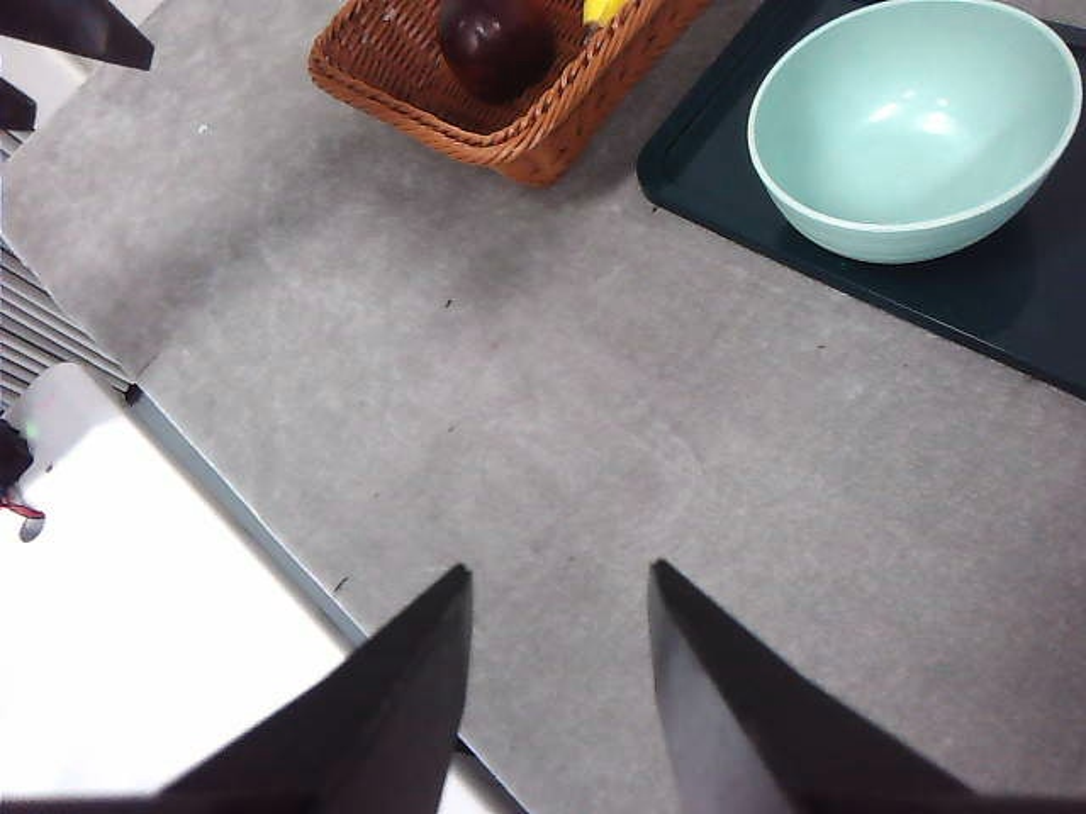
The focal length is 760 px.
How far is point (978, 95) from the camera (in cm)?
33.5
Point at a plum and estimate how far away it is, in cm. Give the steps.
Pixel: (496, 41)
Edge pixels: (442, 52), (555, 52)
Apparent span = 555 - 442 = 113 px
True span ≈ 6.7 cm
Depth = focal length * true span / apparent span = 760 * 6.7 / 113 = 45.1 cm
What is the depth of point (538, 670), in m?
0.319
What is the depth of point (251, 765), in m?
0.071
